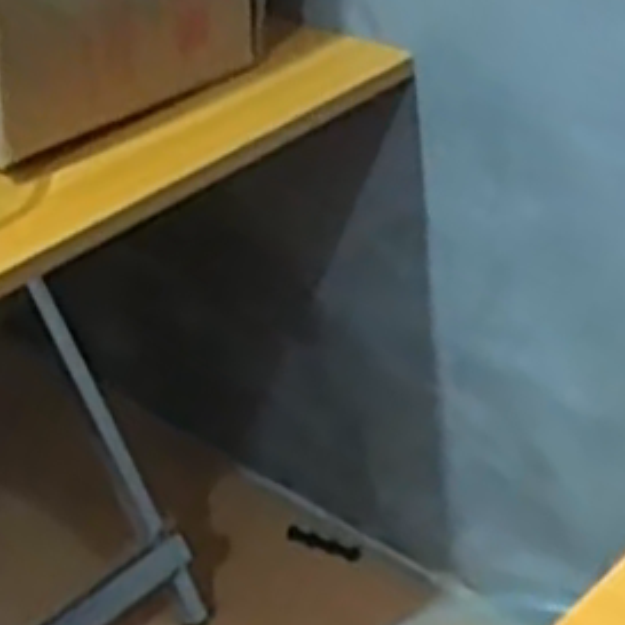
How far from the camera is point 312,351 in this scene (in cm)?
120.5

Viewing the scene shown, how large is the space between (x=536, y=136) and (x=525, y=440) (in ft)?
0.884

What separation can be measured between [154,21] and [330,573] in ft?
2.001

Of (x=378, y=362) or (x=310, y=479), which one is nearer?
(x=378, y=362)

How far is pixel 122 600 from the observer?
115.3cm

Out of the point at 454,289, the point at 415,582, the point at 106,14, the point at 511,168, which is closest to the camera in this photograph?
the point at 106,14

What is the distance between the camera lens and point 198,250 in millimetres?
1267

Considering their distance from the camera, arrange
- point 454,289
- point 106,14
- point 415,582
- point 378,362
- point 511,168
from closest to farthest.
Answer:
point 106,14
point 511,168
point 454,289
point 378,362
point 415,582

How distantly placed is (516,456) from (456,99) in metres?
0.302

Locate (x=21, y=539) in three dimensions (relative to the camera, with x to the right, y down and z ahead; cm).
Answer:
(-26.1, 20.3, 121.8)

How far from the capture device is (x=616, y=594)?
1.689 feet

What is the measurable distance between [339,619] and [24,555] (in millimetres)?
290

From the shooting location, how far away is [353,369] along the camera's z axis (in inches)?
45.98

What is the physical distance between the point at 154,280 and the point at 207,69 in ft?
1.314

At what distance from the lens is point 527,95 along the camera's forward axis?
34.68 inches

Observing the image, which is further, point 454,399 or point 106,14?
point 454,399

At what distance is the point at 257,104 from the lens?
87.2cm

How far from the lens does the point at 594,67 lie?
833mm

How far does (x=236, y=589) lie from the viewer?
1.251 m

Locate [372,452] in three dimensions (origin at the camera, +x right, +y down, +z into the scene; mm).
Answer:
(52, 121, 1195)

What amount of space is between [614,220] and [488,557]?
0.378m

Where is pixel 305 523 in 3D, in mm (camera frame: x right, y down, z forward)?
(-7, 197, 1282)

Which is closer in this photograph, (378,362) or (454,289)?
(454,289)
